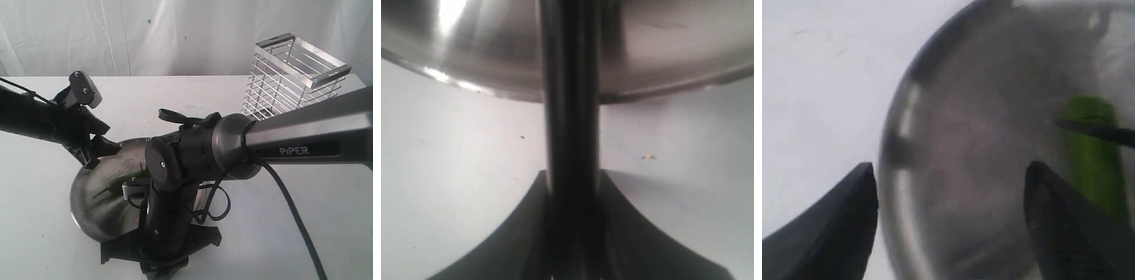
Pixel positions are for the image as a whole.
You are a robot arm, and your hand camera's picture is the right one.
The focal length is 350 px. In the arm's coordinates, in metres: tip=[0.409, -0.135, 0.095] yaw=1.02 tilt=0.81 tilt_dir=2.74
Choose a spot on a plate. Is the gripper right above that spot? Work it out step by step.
Plate: pixel (968, 118)
Spot straight below the gripper: (971, 212)
Offset right in the image: about 0.000 m
Offset up in the image: about 0.053 m
Image right, in the arm's axes = (cos(yaw), sin(yaw)) = (cos(1.02), sin(1.02)) = (0.523, 0.852)
Image up, in the arm's axes = (-sin(yaw), cos(yaw)) = (-0.852, 0.523)
Move = offset right * image right + offset up * image up = 0.000 * (0.523, 0.852) + 0.053 * (-0.852, 0.523) = (-0.045, 0.028) m
New position = tip + move = (0.409, -0.135) + (-0.045, 0.028) = (0.364, -0.107) m
Distance to move = sqrt((-0.045)^2 + 0.028^2) = 0.053 m
Lined up (within 0.02 m)? 0.053 >= 0.02, so no
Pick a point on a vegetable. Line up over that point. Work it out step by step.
Vegetable: pixel (1092, 153)
Spot straight below the gripper: (971, 212)
Offset right in the image: about 0.066 m
Offset up in the image: about 0.029 m
Image right, in the arm's axes = (cos(yaw), sin(yaw)) = (cos(1.02), sin(1.02)) = (0.523, 0.852)
Image up, in the arm's axes = (-sin(yaw), cos(yaw)) = (-0.852, 0.523)
Move = offset right * image right + offset up * image up = 0.066 * (0.523, 0.852) + 0.029 * (-0.852, 0.523) = (0.010, 0.071) m
New position = tip + move = (0.409, -0.135) + (0.010, 0.071) = (0.419, -0.064) m
Distance to move = sqrt(0.010^2 + 0.071^2) = 0.072 m
Lined up before moving (within 0.02 m)? 0.072 >= 0.02, so no
